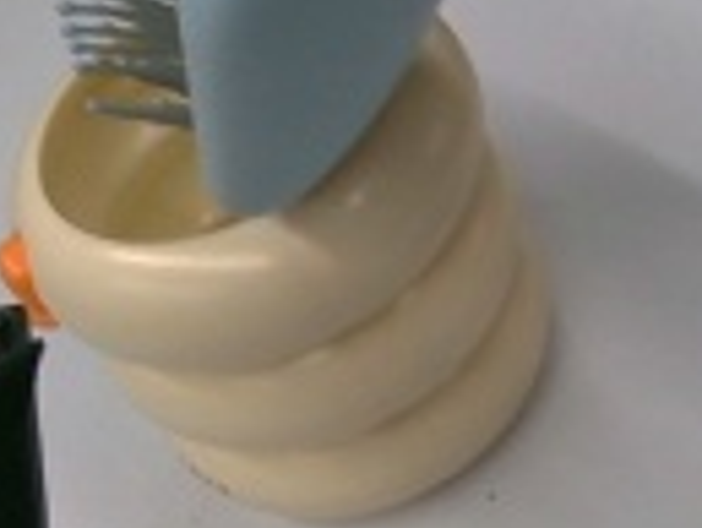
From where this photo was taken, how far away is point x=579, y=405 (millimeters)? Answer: 288 mm
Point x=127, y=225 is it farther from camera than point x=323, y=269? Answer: yes
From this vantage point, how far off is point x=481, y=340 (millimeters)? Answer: 260 mm
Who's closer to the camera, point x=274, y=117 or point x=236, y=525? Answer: point x=274, y=117
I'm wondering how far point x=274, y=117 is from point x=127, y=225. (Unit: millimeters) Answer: 97 mm
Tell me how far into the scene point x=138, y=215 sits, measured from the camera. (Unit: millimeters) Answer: 268 mm
